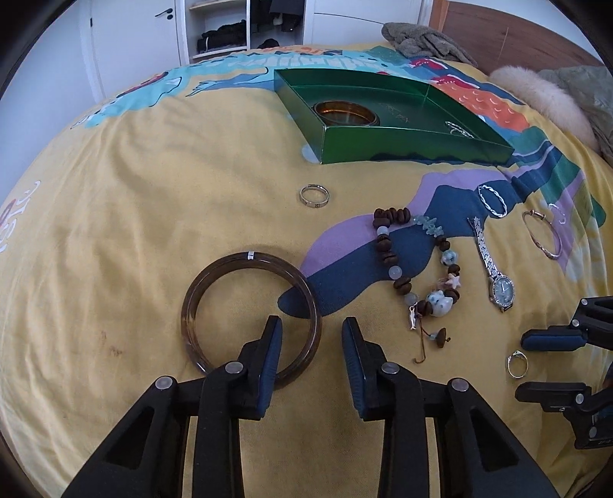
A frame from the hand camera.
Depth of the green box near (402,142) from the viewer?
About 7.1 inches.
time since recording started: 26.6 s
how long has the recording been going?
26.6 seconds
Camera-to-watch near (494,272) range?
Close to 5.4 inches.
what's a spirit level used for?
it's used to check whether a surface is perfectly horizontal or vertical.
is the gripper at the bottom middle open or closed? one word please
open
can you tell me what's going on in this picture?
black robot grippers are reaching over a yellow patterned bedspread with jewelry spread out on it and a green tray behind.
What is the Euclidean distance between the green box near (402,142) and the watch near (494,272)?
Best guess: 5.3 inches.
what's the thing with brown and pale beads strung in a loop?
it looks like a beaded bracelet.
